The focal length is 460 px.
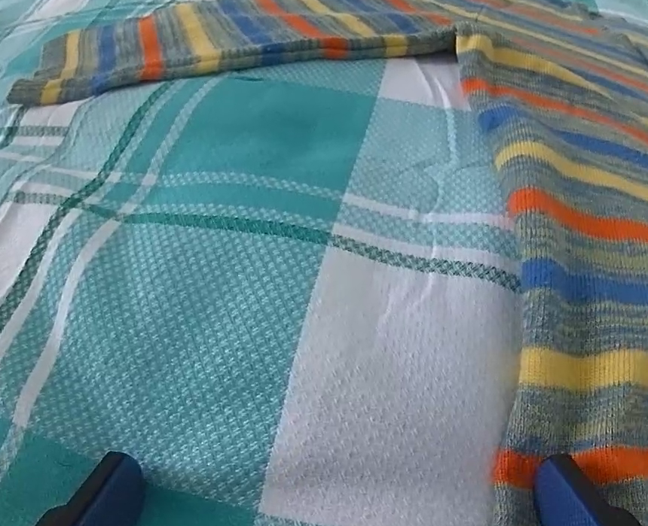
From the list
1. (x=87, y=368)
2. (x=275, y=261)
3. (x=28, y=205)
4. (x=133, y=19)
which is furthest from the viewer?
(x=133, y=19)

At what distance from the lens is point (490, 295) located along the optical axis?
0.396ft

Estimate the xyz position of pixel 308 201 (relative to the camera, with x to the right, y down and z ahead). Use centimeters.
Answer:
(-0.5, -2.0, 14.8)

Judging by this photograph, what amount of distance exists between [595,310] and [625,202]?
5.8 centimetres

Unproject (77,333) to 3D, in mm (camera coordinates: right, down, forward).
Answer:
(-68, 18, 115)

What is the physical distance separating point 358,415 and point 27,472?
84 mm

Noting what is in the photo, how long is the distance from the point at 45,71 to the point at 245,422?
26.0 cm

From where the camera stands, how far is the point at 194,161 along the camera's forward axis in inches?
6.44

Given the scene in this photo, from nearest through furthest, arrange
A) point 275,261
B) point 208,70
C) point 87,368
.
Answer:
point 87,368
point 275,261
point 208,70

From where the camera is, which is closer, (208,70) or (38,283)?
(38,283)

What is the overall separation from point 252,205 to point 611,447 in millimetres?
123

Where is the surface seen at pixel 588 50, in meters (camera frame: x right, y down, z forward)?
(0.171, -0.148, 0.251)

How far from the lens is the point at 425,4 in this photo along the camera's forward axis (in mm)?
275

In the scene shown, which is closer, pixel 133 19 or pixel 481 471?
pixel 481 471

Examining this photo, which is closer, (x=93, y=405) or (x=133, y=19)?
(x=93, y=405)

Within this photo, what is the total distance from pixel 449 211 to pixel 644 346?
0.240 feet

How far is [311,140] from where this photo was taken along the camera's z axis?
0.172 metres

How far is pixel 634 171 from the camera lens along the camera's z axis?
0.522 ft

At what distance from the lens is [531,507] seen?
3.32 inches

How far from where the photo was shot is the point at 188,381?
0.106m

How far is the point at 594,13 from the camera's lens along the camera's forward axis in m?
0.314

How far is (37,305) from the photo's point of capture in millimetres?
121

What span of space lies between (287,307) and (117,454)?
5.6 cm
